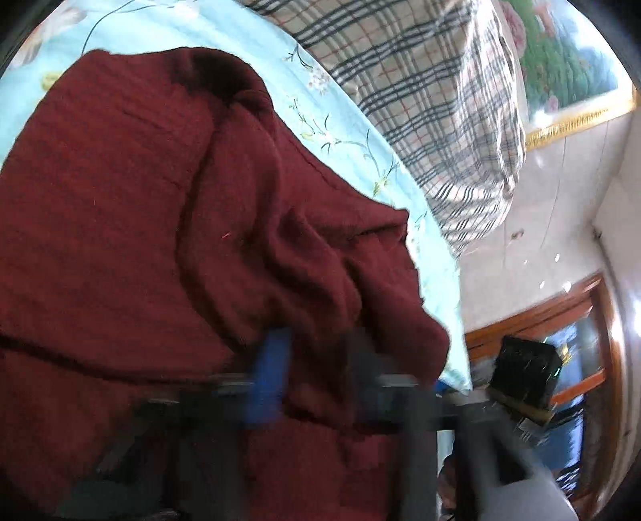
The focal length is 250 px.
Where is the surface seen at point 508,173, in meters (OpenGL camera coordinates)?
(0.644, 0.325, -0.603)

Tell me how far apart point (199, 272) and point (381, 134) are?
41.7 cm

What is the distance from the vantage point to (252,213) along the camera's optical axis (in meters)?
0.132

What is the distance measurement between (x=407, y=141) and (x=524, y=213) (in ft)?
4.999

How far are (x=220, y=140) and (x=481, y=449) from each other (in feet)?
0.584

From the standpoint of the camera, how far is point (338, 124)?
301 mm

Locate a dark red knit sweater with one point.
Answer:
(140,221)

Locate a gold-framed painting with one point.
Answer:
(561, 60)

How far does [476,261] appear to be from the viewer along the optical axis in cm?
160.4

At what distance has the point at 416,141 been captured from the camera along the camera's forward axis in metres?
0.423

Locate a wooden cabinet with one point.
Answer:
(592, 320)

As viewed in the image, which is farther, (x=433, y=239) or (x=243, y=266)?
(x=433, y=239)

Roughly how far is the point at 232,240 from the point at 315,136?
0.662 ft

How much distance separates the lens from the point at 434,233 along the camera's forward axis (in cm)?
65.3

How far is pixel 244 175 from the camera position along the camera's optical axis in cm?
12.8

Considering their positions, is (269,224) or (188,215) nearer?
(188,215)

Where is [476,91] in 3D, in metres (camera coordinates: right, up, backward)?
(0.330, 0.368, -0.333)

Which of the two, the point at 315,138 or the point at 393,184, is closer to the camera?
the point at 315,138

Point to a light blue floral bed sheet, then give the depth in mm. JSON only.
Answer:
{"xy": [341, 120], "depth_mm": 304}

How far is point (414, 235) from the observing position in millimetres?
500

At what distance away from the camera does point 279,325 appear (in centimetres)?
12.7
